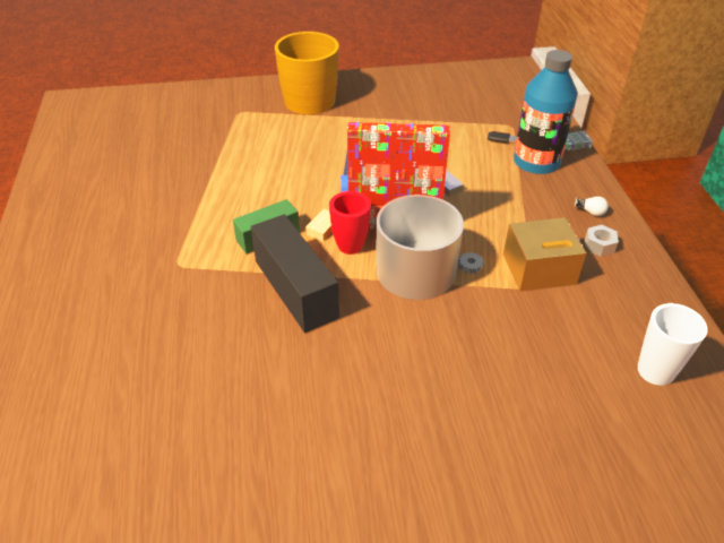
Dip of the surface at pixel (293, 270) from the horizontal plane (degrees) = 1
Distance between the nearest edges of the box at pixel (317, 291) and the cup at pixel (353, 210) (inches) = 1.7
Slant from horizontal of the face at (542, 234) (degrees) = 0
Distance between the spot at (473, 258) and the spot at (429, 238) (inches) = 2.2
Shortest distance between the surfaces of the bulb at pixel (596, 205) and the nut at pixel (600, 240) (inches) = 1.1
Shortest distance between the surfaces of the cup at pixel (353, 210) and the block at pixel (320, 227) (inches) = 0.5
